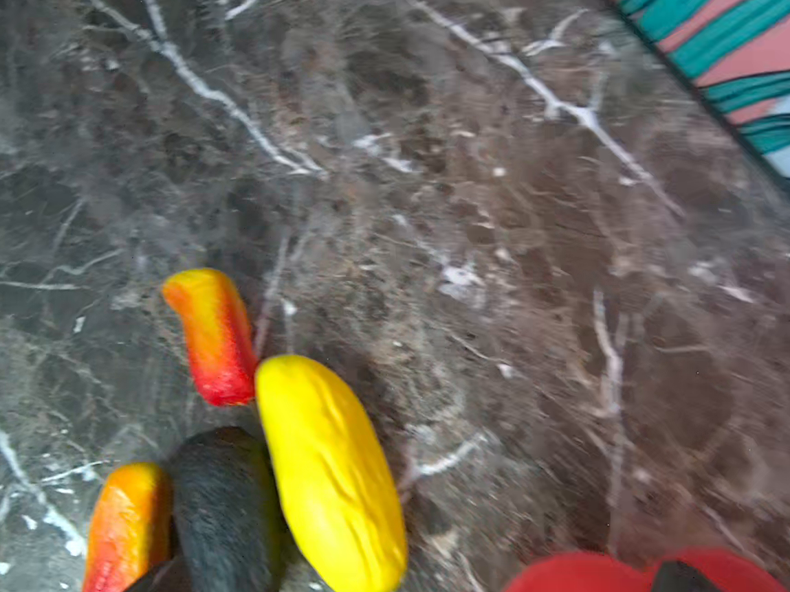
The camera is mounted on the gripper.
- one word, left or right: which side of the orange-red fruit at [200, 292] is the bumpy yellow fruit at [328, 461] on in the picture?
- Right.
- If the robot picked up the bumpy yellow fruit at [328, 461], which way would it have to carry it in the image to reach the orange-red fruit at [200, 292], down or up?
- Up.
